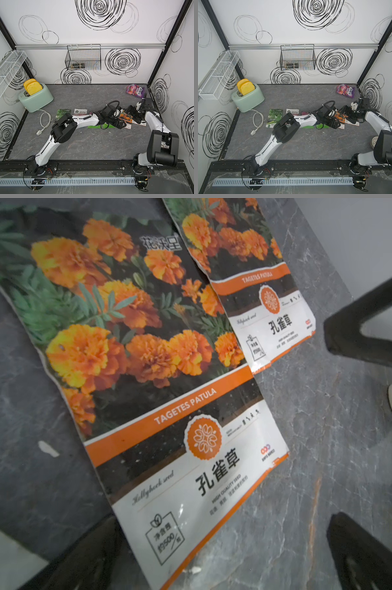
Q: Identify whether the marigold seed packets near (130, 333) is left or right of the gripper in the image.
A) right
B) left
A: B)
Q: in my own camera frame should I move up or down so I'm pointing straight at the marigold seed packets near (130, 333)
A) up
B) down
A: A)
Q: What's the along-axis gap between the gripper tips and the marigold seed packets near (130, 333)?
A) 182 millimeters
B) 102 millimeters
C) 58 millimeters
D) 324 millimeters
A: C)
